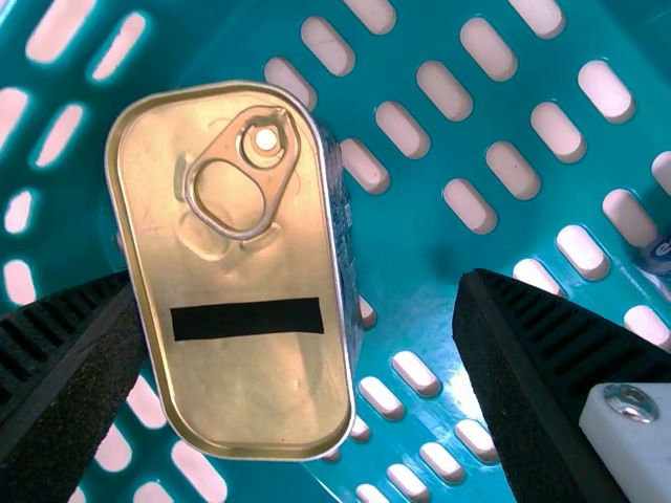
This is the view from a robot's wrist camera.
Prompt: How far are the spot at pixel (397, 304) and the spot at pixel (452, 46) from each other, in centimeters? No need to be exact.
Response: about 9 cm

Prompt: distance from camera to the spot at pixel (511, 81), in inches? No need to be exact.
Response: about 5 in

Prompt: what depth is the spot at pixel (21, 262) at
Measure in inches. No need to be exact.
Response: about 5 in

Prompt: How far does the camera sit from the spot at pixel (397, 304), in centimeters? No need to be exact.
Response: about 15 cm

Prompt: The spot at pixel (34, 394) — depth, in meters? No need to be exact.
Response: about 0.07 m

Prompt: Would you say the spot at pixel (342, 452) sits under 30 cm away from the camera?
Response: yes

